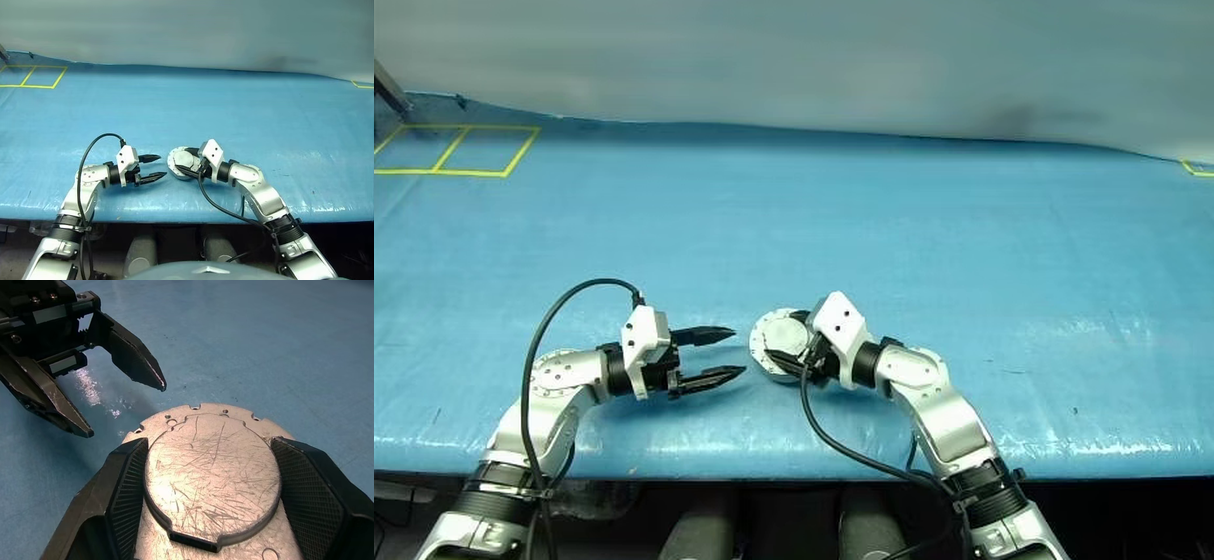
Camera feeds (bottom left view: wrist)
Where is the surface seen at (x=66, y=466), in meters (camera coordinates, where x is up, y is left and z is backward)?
(-0.032, 0.078, -0.154)

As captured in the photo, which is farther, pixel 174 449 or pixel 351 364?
pixel 351 364

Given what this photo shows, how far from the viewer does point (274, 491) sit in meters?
0.084

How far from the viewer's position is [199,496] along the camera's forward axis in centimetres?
8.3

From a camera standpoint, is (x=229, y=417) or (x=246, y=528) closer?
(x=246, y=528)

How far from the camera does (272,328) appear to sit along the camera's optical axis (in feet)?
0.952

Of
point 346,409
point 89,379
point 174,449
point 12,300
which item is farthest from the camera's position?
point 89,379

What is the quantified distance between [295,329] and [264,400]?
0.502ft

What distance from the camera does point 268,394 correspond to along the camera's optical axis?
0.657ft

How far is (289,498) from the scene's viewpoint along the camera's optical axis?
0.275 feet

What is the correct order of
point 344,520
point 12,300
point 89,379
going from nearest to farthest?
point 344,520 → point 12,300 → point 89,379

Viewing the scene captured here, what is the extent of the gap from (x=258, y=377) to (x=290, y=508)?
15.6 centimetres

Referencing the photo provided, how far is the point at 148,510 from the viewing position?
0.085 metres

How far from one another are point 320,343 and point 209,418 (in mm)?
229

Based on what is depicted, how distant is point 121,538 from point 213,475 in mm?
39

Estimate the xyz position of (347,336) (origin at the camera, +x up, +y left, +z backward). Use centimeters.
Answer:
(10.0, -20.0, -27.8)

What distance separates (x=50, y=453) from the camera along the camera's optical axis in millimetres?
161

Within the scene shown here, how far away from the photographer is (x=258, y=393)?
0.661ft

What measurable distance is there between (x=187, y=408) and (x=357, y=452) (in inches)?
5.01

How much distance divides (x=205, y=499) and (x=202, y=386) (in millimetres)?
140

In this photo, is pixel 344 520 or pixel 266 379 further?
pixel 266 379

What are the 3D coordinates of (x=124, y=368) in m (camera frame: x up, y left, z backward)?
(0.037, 0.043, -0.171)

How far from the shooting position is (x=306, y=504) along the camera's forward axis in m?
0.075
